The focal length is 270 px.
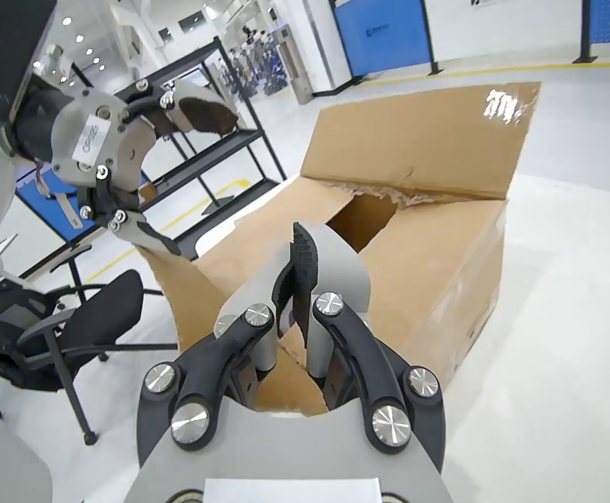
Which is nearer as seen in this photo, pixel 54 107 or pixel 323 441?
pixel 323 441

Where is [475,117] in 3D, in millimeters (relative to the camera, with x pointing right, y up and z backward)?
(168, 132, -259)

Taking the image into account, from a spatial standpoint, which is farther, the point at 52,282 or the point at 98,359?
the point at 52,282

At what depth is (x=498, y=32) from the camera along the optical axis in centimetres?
220.0

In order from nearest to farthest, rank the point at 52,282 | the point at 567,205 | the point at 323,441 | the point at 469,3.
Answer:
the point at 323,441
the point at 567,205
the point at 469,3
the point at 52,282

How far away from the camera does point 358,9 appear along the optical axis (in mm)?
3139

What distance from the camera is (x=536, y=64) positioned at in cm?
210.2

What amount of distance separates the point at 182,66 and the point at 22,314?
4.021 feet

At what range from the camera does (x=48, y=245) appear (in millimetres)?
3293

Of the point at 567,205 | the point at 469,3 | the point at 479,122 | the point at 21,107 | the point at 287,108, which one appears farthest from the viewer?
the point at 287,108

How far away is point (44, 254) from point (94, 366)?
9.383 ft

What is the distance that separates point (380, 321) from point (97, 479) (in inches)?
57.87

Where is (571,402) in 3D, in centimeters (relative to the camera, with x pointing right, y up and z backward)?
(25.2, -14.4, -24.2)

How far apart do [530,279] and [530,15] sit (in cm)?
294.3

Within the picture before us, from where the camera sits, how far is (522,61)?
7.214ft

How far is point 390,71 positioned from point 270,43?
199.4 centimetres

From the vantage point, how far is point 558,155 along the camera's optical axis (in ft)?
4.419

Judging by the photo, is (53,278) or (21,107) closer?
(21,107)

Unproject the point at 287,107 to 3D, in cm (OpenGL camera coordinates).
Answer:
(-38.0, 243.3, -451.6)

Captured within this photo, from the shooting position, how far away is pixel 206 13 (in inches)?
177.08

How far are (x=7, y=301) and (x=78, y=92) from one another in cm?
146.4

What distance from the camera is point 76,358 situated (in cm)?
99.3

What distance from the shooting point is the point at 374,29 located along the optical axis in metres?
3.170
